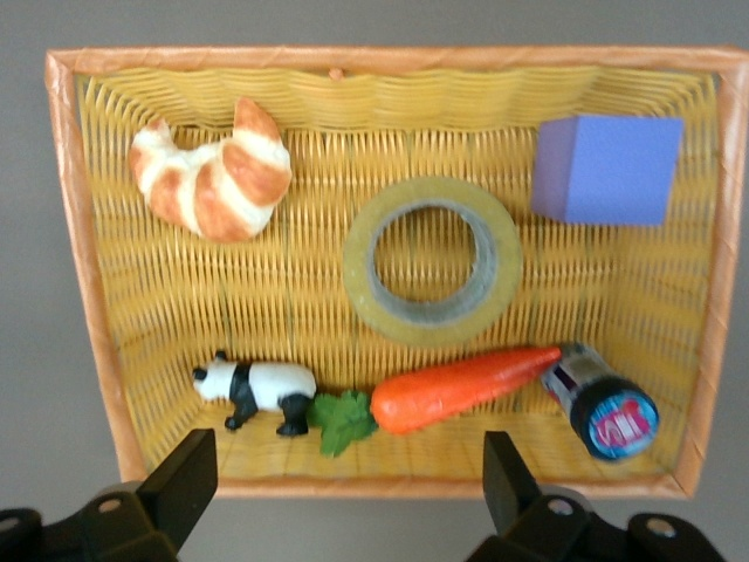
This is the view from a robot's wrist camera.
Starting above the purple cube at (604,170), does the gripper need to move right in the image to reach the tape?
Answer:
no
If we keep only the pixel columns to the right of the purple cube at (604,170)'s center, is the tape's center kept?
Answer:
no
